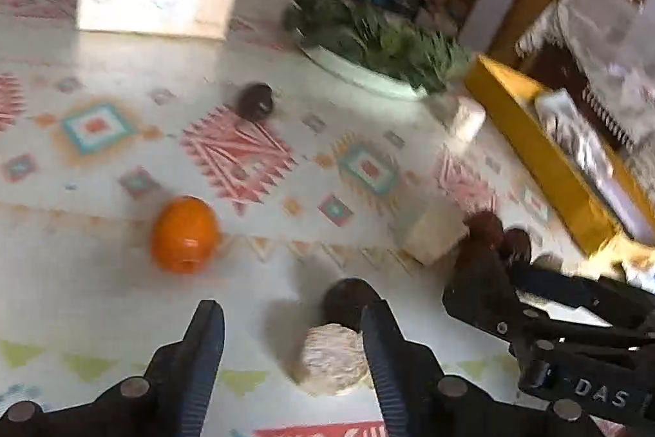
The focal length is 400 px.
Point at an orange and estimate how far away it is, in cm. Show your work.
Position in the image: (183, 240)
Edge pixels: (168, 270), (202, 201)
Span in pixels = sqrt((202 - 168)^2 + (270 - 201)^2) = 77 px
Actual span ≈ 3.1 cm
Depth = focal length * actual span / span in pixels = 400 * 3.1 / 77 = 16.1 cm
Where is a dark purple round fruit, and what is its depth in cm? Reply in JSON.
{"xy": [344, 301], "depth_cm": 16.0}
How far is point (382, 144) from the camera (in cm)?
29.4
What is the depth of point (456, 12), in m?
2.811
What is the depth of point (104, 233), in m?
0.167
